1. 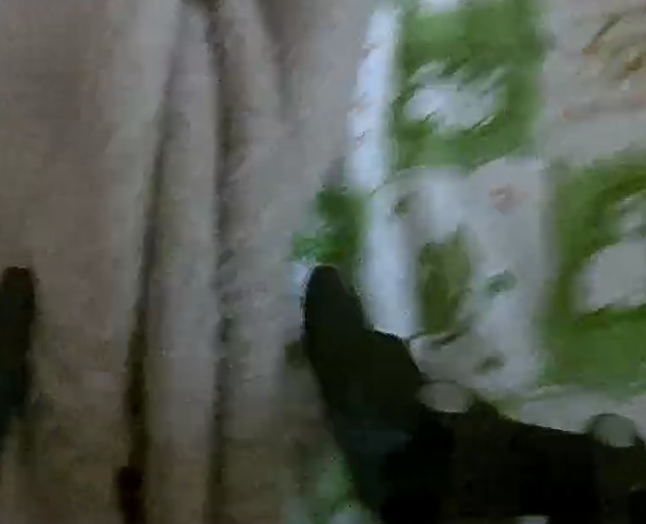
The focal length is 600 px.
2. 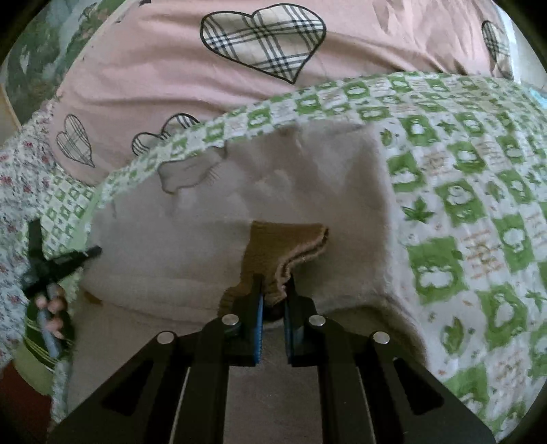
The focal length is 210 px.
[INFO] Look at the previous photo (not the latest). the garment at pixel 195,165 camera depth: 12.7 centimeters
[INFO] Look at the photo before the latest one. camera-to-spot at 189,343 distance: 11.9 centimeters
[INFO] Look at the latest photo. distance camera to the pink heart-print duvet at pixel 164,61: 26.7 centimeters
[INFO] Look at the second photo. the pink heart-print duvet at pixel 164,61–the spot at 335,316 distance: 45.8 centimeters
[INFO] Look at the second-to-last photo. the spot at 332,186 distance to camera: 14.9 centimeters
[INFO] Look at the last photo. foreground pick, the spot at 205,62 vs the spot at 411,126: The spot at 411,126
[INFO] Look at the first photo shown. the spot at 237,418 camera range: 12.2 centimeters
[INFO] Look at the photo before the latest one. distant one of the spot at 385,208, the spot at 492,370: The spot at 385,208
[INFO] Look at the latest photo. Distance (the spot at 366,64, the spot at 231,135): 27.4 centimeters
